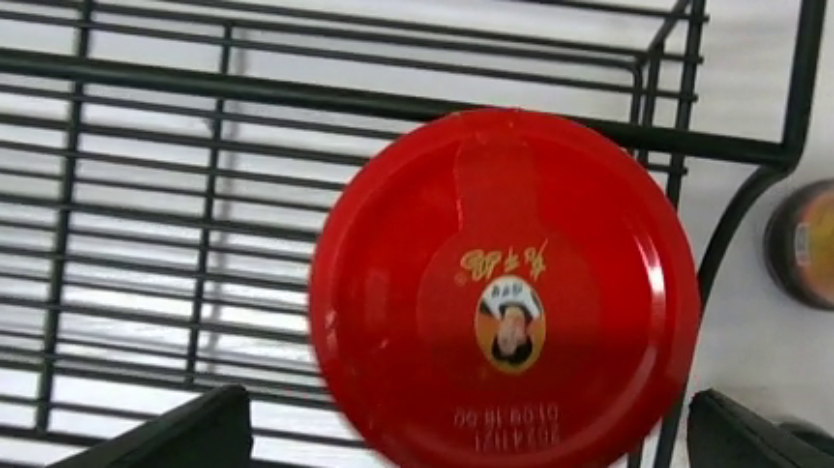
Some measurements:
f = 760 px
(1) is the red cap near (506, 304) thinner than 0.031 m across
Answer yes or no.
Solution: no
